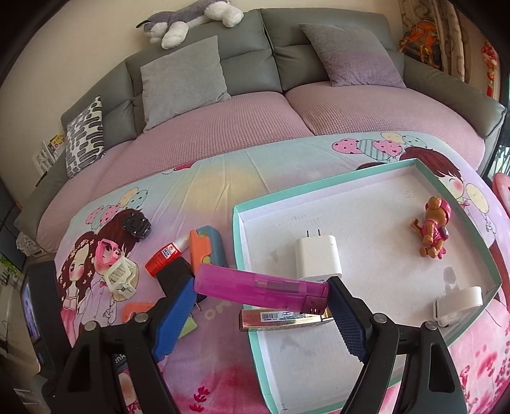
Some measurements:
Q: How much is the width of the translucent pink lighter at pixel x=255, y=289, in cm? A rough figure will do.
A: Approx. 2 centimetres.
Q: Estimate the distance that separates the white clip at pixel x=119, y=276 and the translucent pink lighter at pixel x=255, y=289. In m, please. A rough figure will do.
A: Approx. 0.22 metres.
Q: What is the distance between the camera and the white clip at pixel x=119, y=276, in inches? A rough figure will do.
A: Approx. 8 inches.
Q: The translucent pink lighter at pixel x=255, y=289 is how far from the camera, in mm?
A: Approx. 104 millimetres.
